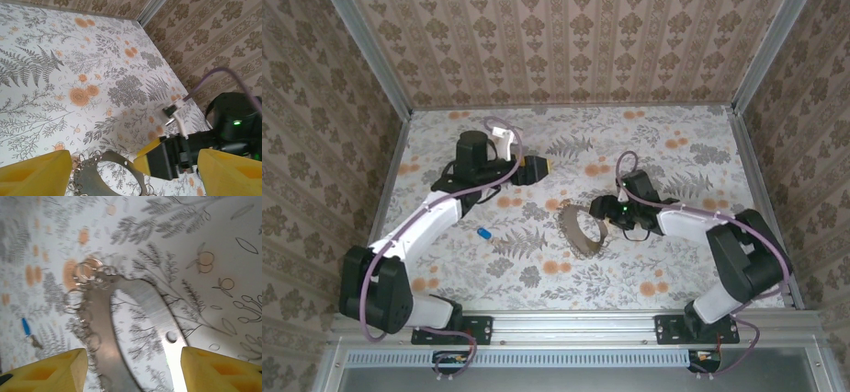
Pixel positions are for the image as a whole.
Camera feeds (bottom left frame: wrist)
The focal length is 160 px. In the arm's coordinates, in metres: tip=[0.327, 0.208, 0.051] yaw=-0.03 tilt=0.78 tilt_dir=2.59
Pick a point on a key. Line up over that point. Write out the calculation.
Key: at (25, 326)
Where the gripper would land: (167, 335)
Error right in the image ~ -0.327 m
Error up in the image ~ -0.049 m, after correcting for the viewing angle (in raw pixels, the point is above the landing spot)
Image right, in the arm's axes = (cos(yaw), sin(yaw)) = (cos(-0.03), sin(-0.03)) = (1.000, -0.030)
Image up, in the arm's axes = (-sin(yaw), cos(yaw)) = (0.030, 1.000)
Move = error right * image right + error up * image up = -0.327 * (1.000, -0.030) + (-0.049) * (0.030, 1.000) = (-0.328, -0.039) m
Target = tip + move = (0.327, 0.208) + (-0.328, -0.039) = (-0.001, 0.169) m
Length of the move = sqrt((-0.328)**2 + (-0.039)**2) = 0.330 m
Lined up before the move (within 0.02 m)? 0.330 >= 0.02, so no
